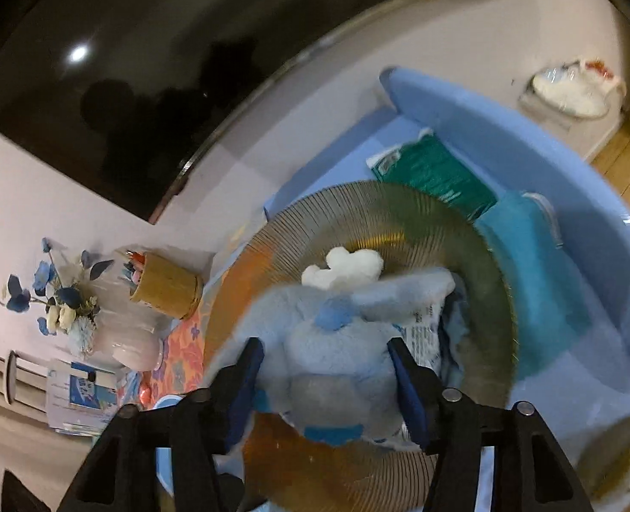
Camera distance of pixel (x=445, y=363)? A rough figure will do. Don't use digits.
one hundred forty-nine millimetres
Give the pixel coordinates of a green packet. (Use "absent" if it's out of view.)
(x=435, y=174)
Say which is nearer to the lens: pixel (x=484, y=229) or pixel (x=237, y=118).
pixel (x=484, y=229)
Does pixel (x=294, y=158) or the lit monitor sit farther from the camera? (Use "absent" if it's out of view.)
absent
